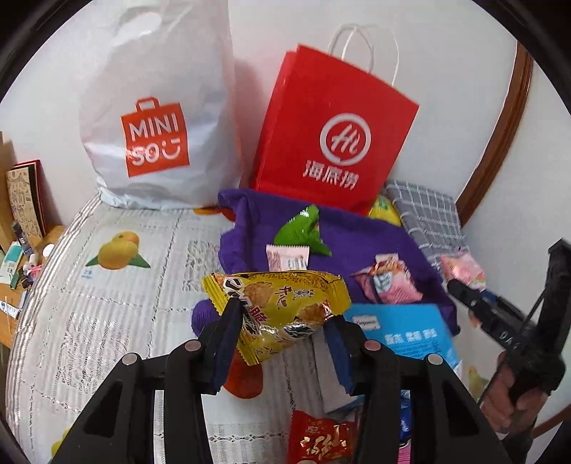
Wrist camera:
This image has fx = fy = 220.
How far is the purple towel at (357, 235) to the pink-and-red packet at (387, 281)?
About 16.1 cm, straight-line.
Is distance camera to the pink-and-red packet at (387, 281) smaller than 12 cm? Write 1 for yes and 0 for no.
0
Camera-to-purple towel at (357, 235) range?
The camera is 38.2 cm from the purple towel at (357, 235).
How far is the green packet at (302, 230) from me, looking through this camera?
That's 27.7 cm.
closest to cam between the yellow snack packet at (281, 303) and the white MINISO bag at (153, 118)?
Going with the yellow snack packet.
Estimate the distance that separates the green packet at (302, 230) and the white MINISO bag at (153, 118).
roughly 23.7 cm
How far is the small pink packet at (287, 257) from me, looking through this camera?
That's 26.3 cm.
